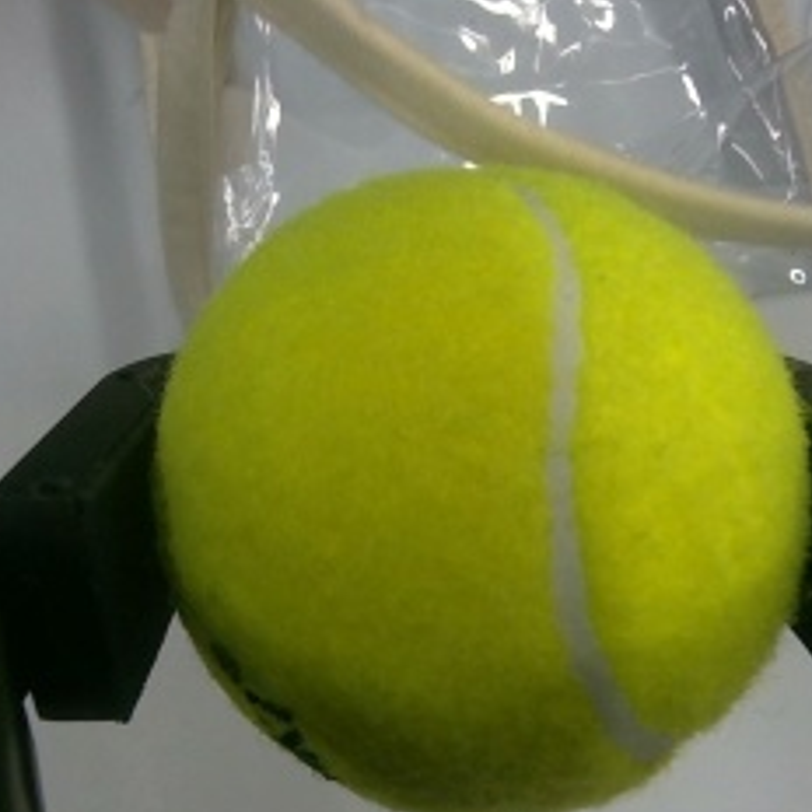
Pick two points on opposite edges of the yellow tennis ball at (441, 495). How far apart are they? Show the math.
Physical size ≈ 6.5 cm
Opposite edges: (159, 495), (810, 495)
Apparent size = 810 - 159 = 651 px
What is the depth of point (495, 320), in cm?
6.5
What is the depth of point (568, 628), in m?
0.06
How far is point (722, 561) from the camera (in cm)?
6.6
